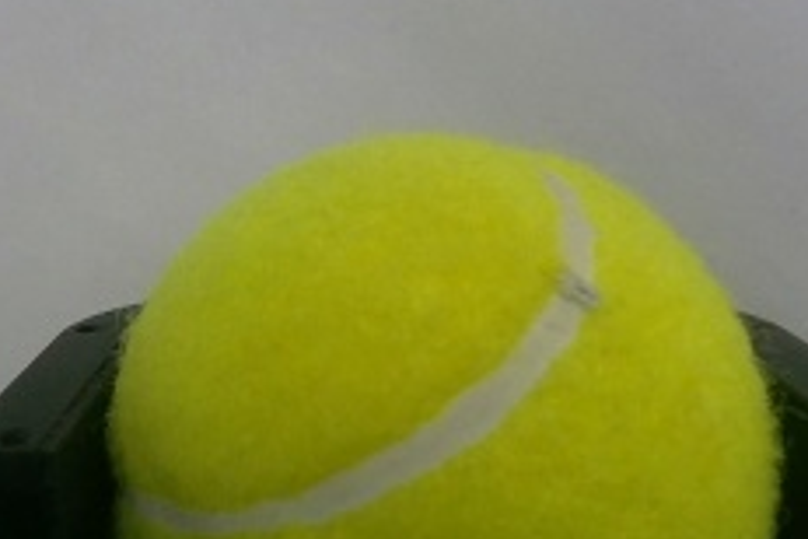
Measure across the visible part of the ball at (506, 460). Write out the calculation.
Actual size ≈ 6.5 cm
Edge pixels: (113, 460), (774, 460)
Size in pixels = 774 − 113 = 661 px
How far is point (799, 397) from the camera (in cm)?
7.9
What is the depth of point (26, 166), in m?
0.13
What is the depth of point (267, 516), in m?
0.07
